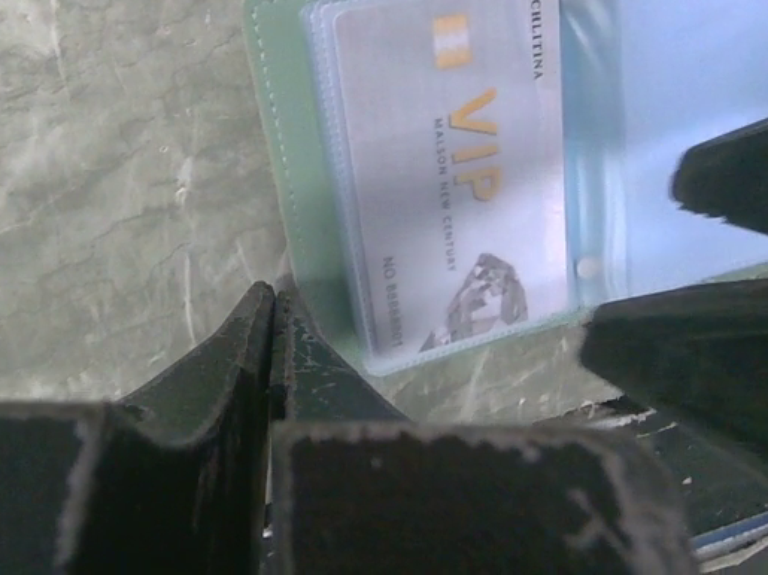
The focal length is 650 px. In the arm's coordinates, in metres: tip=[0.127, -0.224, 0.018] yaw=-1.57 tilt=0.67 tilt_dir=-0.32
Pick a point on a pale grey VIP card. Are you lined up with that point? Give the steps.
Pale grey VIP card: at (439, 49)
Where the gripper would land, going straight down: (266, 276)
Gap right in the picture ≈ 0.037 m
Gap up in the picture ≈ 0.055 m
Picture right, in the arm's axes = (cos(yaw), sin(yaw)) = (cos(-1.57), sin(-1.57)) = (0.001, -1.000)
Picture up, in the arm's axes = (-sin(yaw), cos(yaw)) = (1.000, 0.001)
Move = gap right × picture right + gap up × picture up = 0.037 × (0.001, -1.000) + 0.055 × (1.000, 0.001) = (0.055, -0.037) m
New position = tip + move = (0.127, -0.224) + (0.055, -0.037) = (0.182, -0.261) m
Distance to move = √(0.055² + (-0.037)²) = 0.066 m
Lined up (within 0.02 m)? 0.066 ≥ 0.02, so no
